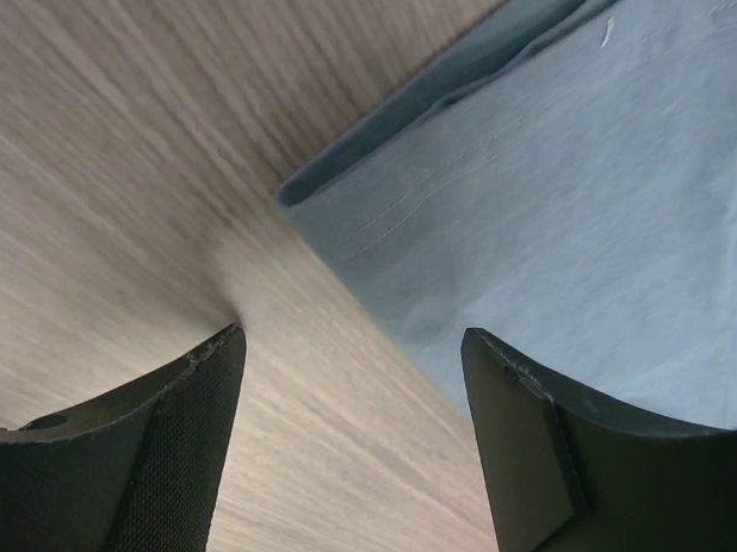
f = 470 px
Input: More than 74 mm between the camera and point x=37, y=171? Reply YES or NO.
Output: YES
Input: The cloth at x=557, y=204 — depth in millimeters?
Output: approx. 160 mm
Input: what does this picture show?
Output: a folded blue-grey piece of fabric lies on a wood-grain surface, with two dark gripper fingers reaching in from the bottom edge.
Input: How far apart are point x=632, y=63 and the cloth at x=557, y=204 in real space, point to point in millimeters?
Output: approx. 47 mm
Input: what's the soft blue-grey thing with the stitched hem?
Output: it's a folded piece of cloth.
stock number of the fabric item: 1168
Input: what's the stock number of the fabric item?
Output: its stock number is 1168.
Input: Find the distance between point x=353, y=217 and point x=636, y=336. (Unit: millimeters)
Output: approx. 162 mm
